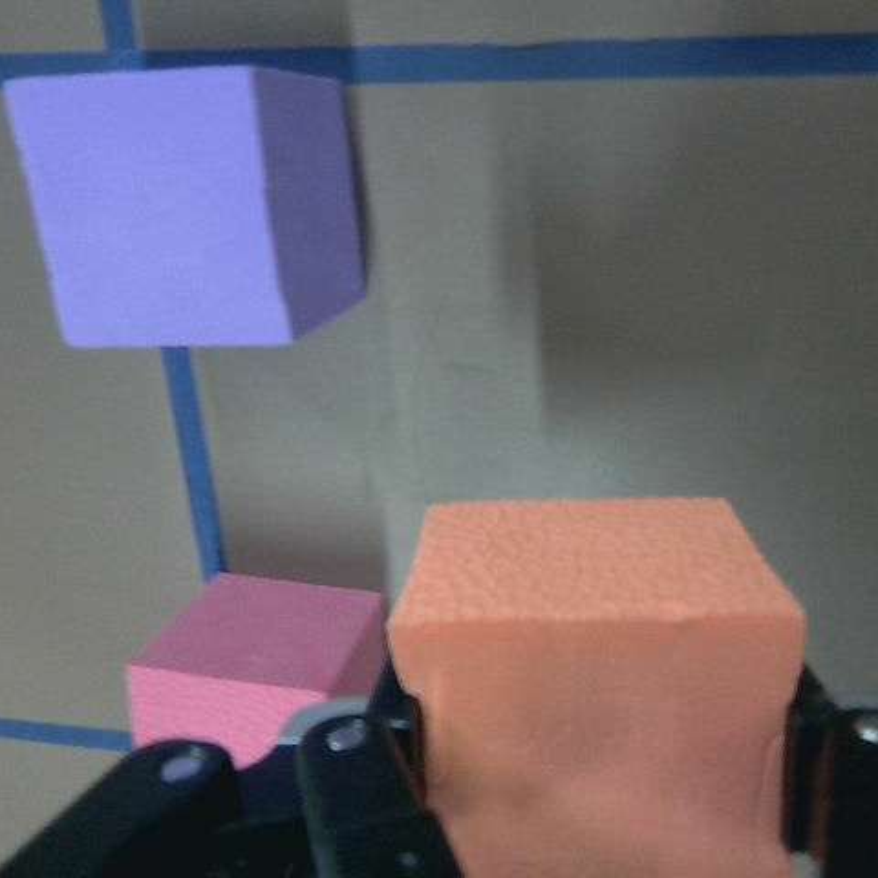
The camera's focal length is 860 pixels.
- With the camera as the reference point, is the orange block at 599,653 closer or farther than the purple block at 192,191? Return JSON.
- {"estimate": "closer"}
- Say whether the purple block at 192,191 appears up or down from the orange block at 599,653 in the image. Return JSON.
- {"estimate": "up"}
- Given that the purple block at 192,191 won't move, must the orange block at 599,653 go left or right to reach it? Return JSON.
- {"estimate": "left"}
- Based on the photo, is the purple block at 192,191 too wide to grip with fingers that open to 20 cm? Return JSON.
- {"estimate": false}
